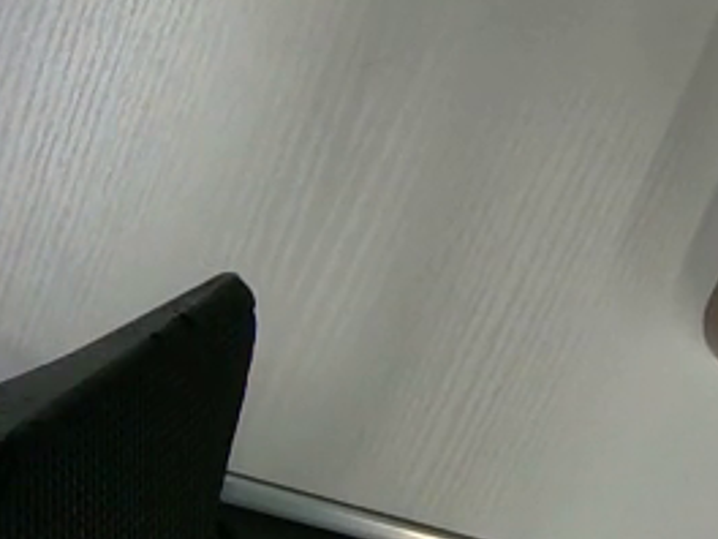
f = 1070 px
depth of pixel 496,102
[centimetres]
36.4
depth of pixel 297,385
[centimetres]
39.4
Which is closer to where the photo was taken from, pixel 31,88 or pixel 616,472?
pixel 31,88
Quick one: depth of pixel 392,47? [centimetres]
35.6
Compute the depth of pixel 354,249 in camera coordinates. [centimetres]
37.9
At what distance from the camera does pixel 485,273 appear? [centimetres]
38.5
